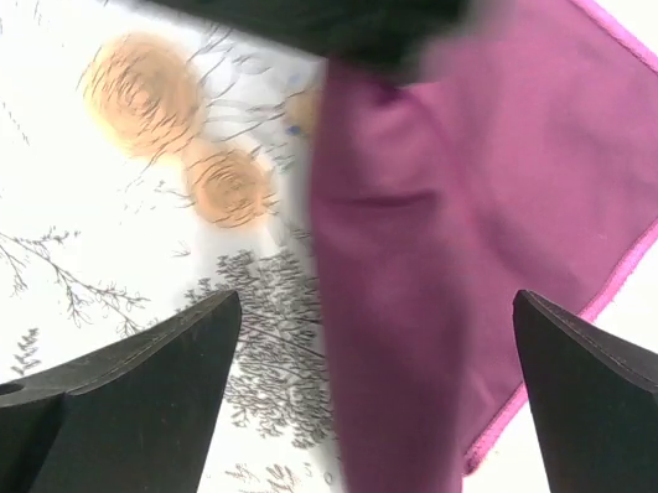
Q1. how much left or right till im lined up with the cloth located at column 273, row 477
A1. 1.7 inches left.

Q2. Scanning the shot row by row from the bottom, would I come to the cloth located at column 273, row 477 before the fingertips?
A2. Yes.

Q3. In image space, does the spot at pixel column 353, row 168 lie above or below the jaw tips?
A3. Above.

